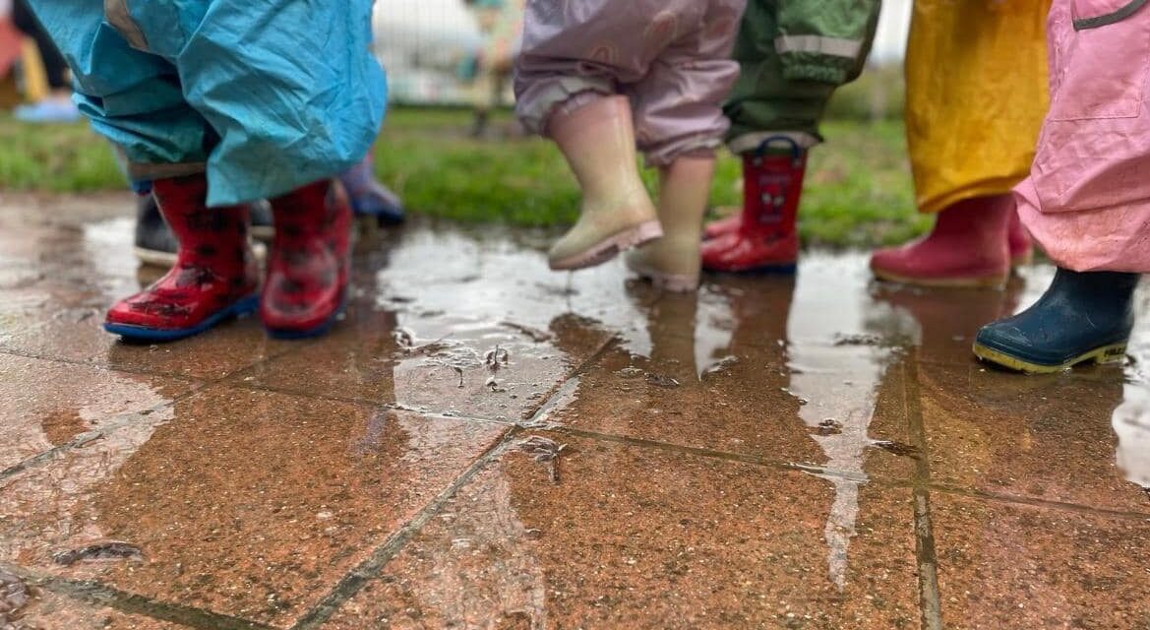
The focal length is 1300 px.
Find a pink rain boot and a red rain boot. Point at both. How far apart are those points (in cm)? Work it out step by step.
Pink rain boot: pixel (954, 248), depth: about 153.0 cm
Red rain boot: pixel (195, 271), depth: about 130.8 cm
Gap across the image: about 83.0 cm
Depth gap = 153.0 - 130.8 = 22.2 cm
Straight-line distance = sqrt(gap across the image^2 + depth gap^2) = sqrt(83.0^2 + 22.2^2) = 85.9 cm
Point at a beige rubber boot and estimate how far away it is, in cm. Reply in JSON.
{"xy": [603, 185], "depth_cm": 134.1}
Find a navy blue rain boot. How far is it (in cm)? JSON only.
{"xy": [1065, 325], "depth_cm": 119.6}
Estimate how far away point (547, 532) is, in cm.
89.8
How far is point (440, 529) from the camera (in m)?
0.898
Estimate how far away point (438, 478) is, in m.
0.957
